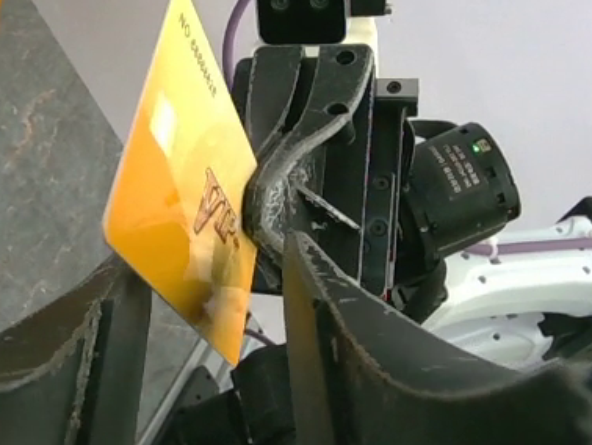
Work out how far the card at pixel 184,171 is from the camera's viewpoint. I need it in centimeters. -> 12.0 cm
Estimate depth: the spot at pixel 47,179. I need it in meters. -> 0.591 m
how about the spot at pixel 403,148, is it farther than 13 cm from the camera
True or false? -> True
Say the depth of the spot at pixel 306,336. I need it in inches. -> 4.3 in
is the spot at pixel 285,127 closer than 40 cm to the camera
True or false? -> True
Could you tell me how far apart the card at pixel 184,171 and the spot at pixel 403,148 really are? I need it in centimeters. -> 17.9 cm
